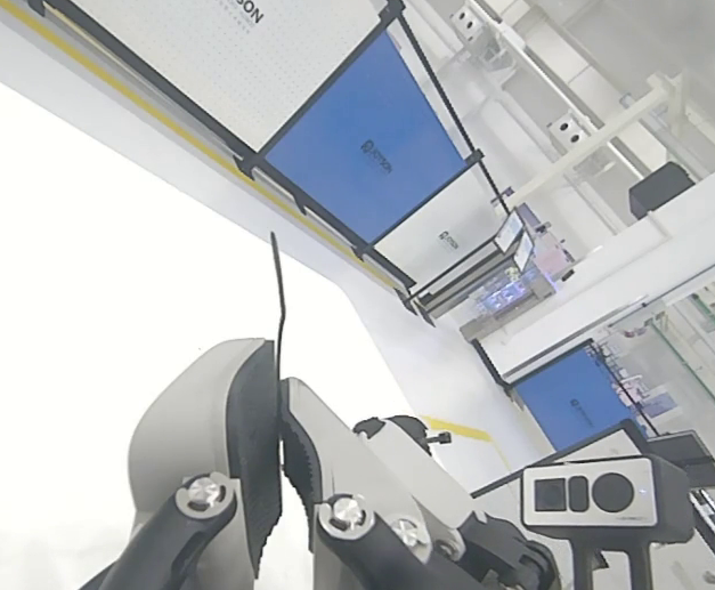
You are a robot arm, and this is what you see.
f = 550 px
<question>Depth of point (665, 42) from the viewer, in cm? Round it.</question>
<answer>461</answer>
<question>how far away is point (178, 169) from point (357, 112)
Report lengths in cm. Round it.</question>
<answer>103</answer>
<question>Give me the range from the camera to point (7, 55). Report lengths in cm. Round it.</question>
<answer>163</answer>
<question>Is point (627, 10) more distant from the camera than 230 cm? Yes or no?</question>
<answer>Yes</answer>
